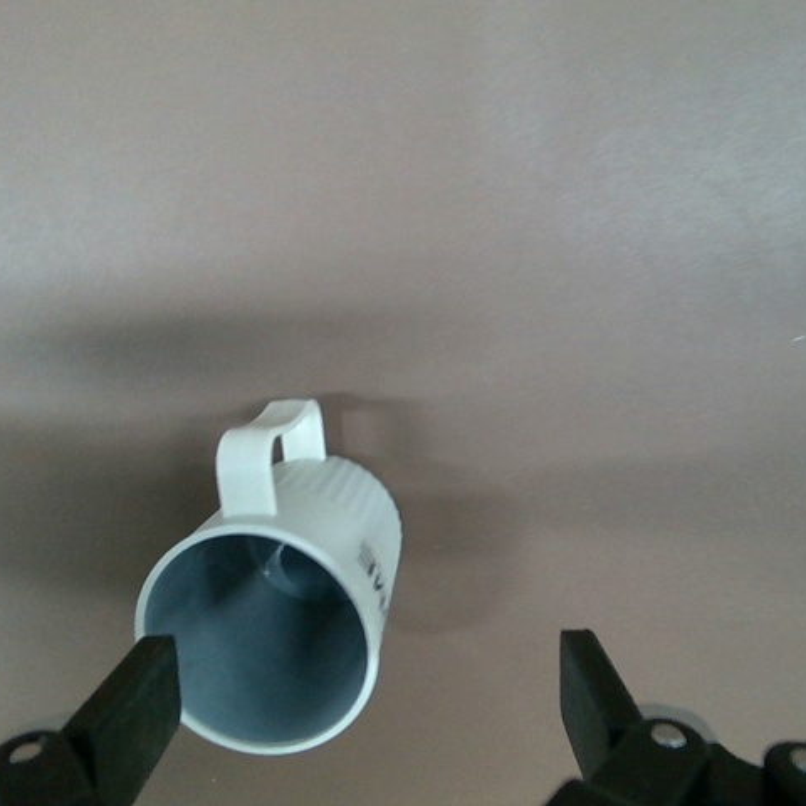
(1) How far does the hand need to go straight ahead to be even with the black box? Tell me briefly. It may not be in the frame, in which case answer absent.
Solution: absent
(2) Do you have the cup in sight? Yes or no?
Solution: yes
